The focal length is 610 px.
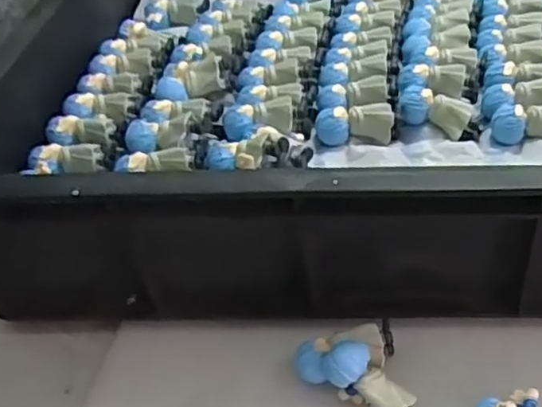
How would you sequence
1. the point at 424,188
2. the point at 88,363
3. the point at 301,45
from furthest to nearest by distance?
the point at 301,45 → the point at 88,363 → the point at 424,188

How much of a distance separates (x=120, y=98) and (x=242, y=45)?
0.115m

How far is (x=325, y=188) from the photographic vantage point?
1.093 ft

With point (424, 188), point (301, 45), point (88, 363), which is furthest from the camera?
point (301, 45)

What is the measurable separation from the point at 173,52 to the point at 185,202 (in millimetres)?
228

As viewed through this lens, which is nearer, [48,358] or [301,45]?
[48,358]

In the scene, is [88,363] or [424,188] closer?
[424,188]

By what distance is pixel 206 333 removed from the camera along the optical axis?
424mm

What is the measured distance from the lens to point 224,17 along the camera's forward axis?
0.590 meters

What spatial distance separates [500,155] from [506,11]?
18.9cm

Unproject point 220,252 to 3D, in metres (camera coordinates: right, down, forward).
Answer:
(-0.028, 0.032, 0.391)

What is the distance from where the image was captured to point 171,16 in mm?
633

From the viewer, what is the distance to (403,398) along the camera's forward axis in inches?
13.10

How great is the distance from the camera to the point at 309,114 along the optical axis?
18.76 inches

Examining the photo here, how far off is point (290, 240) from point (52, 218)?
135 millimetres

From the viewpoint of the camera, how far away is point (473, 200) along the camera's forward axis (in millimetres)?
327

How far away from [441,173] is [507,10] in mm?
298

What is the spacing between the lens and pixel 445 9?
0.554 metres

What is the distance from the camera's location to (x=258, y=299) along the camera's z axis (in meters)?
0.409

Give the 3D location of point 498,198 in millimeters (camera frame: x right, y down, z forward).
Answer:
(126, -3, 322)

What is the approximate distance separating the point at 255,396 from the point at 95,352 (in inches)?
4.65

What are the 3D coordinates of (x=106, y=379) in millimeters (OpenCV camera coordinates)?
(-102, 115, 406)
